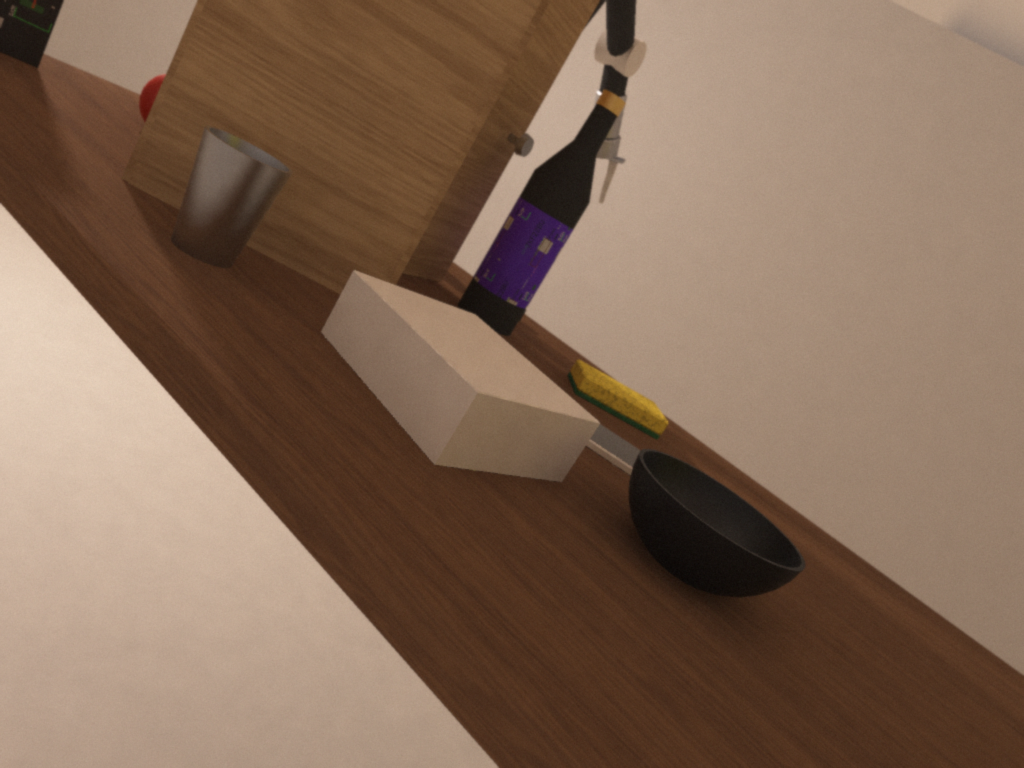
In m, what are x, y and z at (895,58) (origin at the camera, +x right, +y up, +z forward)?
(1.671, 1.418, 3.236)

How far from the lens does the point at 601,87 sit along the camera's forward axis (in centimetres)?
133.7

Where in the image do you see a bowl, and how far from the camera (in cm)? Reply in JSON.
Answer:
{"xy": [698, 541], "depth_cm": 45.8}

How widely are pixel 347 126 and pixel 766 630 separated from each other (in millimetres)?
507

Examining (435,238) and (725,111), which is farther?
(725,111)

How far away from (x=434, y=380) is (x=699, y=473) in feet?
0.78

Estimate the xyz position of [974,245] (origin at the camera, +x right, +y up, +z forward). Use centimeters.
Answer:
(200.2, 60.0, 321.5)

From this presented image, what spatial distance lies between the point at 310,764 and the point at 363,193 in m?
1.10

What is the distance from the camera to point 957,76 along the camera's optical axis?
10.415 feet

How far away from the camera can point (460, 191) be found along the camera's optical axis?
2.901 ft

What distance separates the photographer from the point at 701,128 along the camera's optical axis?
349.6 cm

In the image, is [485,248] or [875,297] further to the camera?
[485,248]

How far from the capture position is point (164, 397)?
84.65 inches

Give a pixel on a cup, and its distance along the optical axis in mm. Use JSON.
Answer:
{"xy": [226, 197], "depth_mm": 525}

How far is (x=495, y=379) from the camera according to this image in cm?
47.8

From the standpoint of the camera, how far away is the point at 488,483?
1.532 ft

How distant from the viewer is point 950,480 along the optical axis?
10.918 ft

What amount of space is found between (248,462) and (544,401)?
198 millimetres
